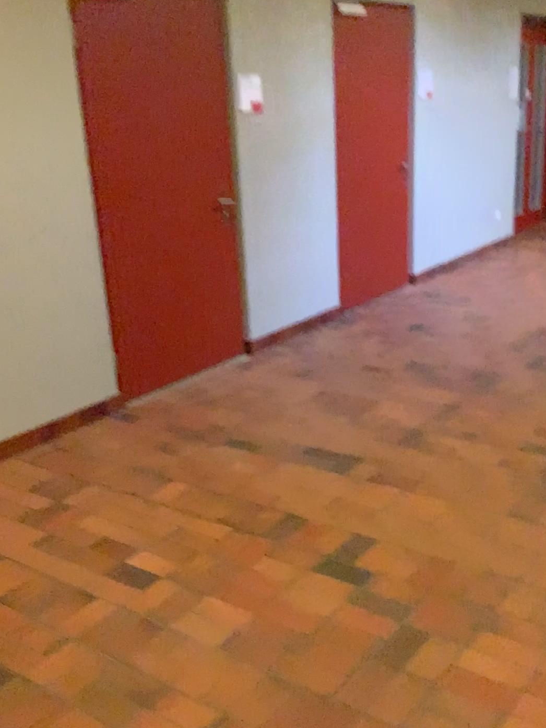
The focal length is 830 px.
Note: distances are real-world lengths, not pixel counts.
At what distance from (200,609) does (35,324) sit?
1.93 meters

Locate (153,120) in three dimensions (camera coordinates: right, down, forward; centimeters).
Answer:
(-65, -133, 457)

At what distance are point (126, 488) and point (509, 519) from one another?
161 centimetres

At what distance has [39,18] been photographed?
3.85 m

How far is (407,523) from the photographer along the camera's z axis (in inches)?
124

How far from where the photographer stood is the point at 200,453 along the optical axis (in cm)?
393

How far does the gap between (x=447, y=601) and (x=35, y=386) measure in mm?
2366

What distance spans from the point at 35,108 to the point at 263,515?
2176 mm

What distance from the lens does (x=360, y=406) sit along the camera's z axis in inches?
172

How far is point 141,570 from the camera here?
2937 mm

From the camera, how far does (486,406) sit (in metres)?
4.24

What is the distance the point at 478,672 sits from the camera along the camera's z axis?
230cm

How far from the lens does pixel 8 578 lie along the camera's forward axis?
2.92 m

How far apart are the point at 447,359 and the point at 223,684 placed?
2.95m

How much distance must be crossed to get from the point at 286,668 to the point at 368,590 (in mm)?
478

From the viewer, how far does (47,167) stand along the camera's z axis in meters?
4.01

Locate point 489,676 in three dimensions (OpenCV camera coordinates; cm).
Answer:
(60, 86, 229)

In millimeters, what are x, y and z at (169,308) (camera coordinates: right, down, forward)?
(-604, -324, 4841)
